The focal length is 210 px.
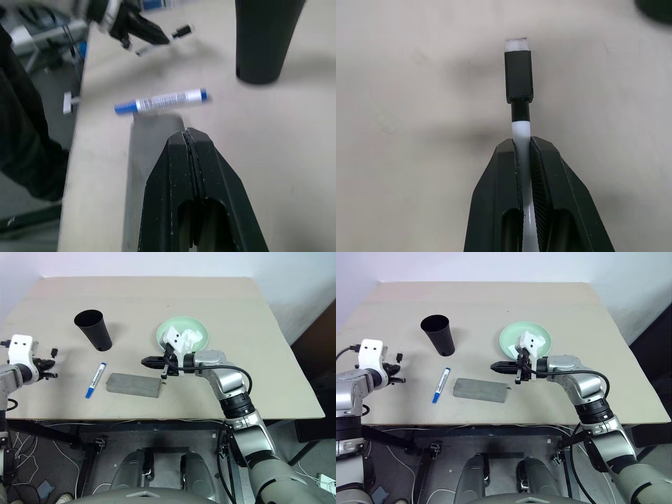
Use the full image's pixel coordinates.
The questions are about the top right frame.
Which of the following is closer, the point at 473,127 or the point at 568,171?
the point at 568,171

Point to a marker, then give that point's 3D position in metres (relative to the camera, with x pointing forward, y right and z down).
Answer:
(519, 78), at (0.094, 0.008, -0.022)

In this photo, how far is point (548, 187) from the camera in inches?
2.48

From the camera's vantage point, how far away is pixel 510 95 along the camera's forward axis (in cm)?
9.4

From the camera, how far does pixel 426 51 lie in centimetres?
13.2

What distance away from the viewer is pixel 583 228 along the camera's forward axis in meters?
0.055

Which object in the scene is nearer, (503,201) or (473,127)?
(503,201)

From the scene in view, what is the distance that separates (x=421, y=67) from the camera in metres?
0.130

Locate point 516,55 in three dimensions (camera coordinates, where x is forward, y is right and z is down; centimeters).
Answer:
(9.7, 0.6, -3.4)

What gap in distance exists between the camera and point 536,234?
0.085 meters

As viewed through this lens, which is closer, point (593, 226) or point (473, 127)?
point (593, 226)

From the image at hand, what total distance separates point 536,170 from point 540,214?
1.5 centimetres

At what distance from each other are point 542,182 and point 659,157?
8.0cm

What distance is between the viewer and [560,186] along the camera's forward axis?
0.063m

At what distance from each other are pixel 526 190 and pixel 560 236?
0.028m

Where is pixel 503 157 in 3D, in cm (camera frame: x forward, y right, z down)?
(7.4, 0.0, 1.1)

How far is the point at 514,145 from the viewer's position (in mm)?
88
